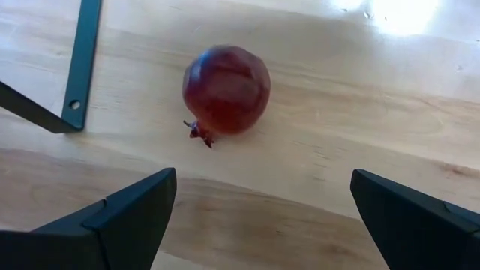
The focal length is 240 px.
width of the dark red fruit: 1.8 in.
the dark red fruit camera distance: 4.7 in.
